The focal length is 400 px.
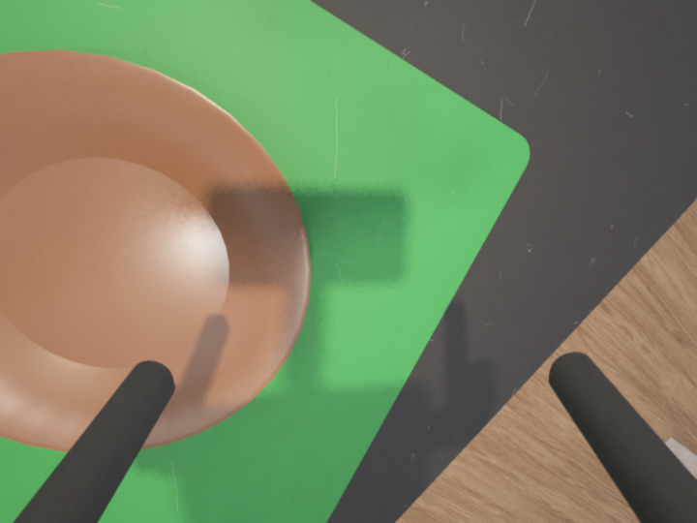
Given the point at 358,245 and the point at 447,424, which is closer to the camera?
the point at 358,245

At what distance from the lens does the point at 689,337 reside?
1.429m

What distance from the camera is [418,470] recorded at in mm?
301

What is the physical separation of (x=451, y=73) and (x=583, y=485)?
1844mm

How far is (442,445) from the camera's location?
11.76 inches

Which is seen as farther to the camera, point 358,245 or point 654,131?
point 654,131

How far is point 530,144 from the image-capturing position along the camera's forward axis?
0.242 metres

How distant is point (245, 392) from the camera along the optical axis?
22.8cm

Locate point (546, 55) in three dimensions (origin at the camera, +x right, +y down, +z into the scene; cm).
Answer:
(11.2, -11.7, 22.8)

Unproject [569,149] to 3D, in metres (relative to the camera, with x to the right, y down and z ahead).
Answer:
(0.137, -0.069, 0.249)

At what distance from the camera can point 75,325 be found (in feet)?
0.693

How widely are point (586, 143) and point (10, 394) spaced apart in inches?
13.89

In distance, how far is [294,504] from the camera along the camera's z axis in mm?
283

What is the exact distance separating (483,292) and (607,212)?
0.099 meters

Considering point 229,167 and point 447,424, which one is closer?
point 229,167

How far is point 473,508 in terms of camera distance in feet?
4.769

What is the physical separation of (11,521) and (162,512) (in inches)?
3.30
